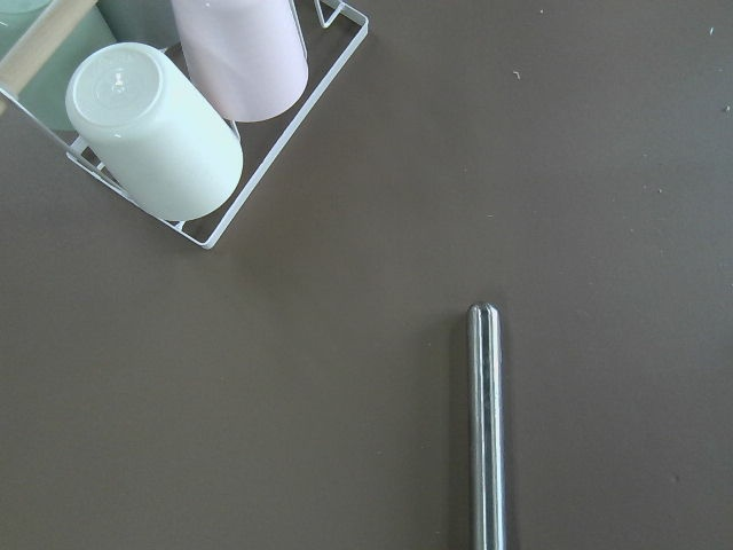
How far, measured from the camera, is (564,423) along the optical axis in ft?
1.29

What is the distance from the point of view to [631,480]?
1.274 feet

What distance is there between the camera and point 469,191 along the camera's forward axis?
1.389 ft

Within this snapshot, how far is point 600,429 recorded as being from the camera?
0.39 meters

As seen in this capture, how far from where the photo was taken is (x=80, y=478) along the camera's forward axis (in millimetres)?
380

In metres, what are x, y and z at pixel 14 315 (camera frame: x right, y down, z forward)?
(-0.265, 0.028, 0.399)

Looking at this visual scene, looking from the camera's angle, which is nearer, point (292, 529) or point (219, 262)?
point (292, 529)

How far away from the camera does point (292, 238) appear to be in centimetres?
41.4

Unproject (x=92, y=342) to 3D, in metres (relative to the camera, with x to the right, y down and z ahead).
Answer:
(-0.205, 0.048, 0.397)

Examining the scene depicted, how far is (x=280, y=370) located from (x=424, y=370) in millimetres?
108

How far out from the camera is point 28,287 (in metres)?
0.40

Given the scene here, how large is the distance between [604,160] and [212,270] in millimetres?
323

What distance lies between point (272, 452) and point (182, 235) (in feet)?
0.58

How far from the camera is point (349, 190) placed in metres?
0.42

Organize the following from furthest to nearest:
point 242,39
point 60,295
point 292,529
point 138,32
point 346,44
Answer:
point 346,44 > point 60,295 > point 292,529 > point 138,32 > point 242,39

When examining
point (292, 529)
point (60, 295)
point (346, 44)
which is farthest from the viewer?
point (346, 44)

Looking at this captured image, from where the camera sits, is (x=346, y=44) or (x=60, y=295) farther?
(x=346, y=44)

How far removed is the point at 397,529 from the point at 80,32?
373mm

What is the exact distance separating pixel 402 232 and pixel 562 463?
0.684 ft

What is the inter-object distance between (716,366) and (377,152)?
0.31 metres

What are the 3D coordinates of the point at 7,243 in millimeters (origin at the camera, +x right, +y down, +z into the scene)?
(-277, -27, 408)

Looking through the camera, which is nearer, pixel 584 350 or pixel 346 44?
pixel 584 350

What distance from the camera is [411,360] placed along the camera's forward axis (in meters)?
0.40
